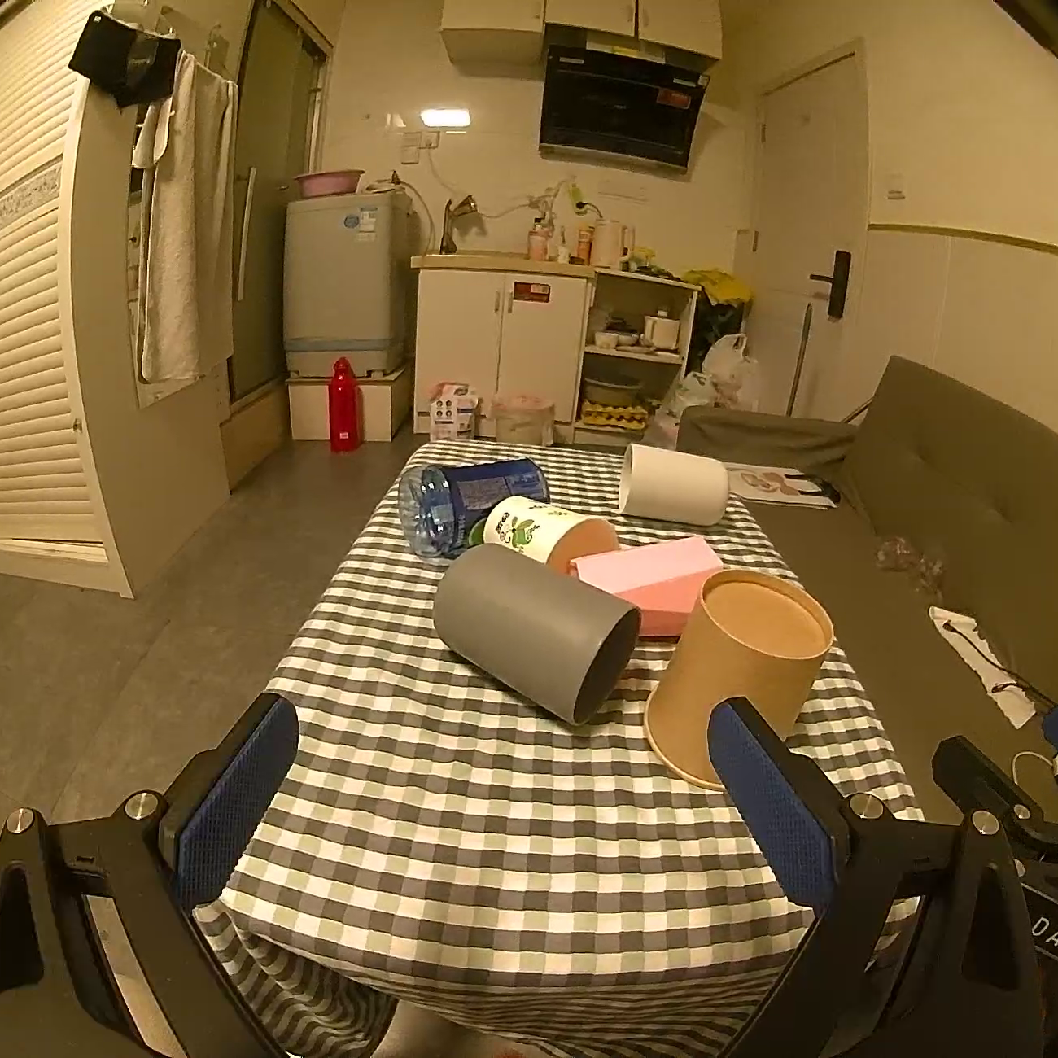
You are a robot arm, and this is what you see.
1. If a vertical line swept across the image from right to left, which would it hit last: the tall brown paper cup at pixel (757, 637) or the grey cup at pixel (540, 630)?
the grey cup
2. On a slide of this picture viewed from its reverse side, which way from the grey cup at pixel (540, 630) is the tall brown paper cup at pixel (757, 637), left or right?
left
